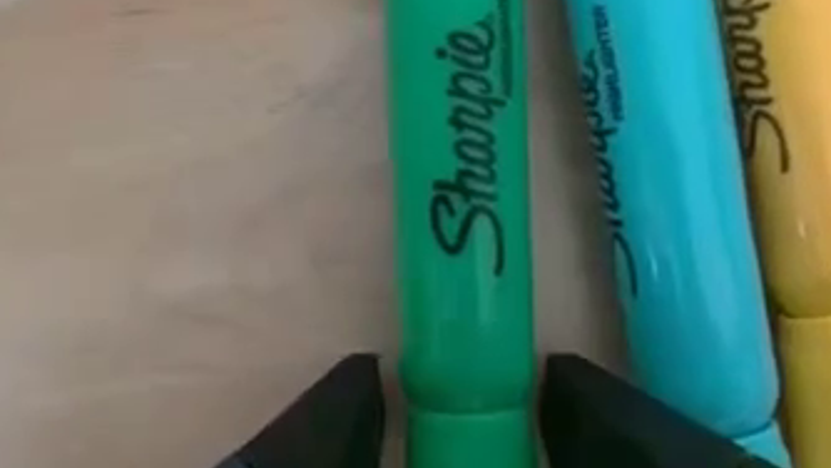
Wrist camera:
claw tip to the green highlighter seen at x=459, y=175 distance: 3.3cm.
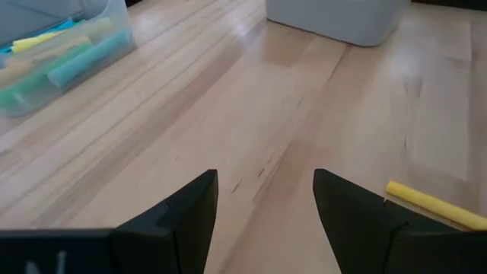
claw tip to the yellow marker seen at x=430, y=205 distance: 13.6cm.
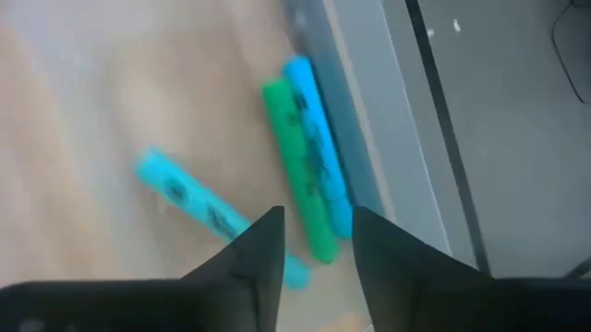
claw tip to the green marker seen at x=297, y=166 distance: 7.7cm.
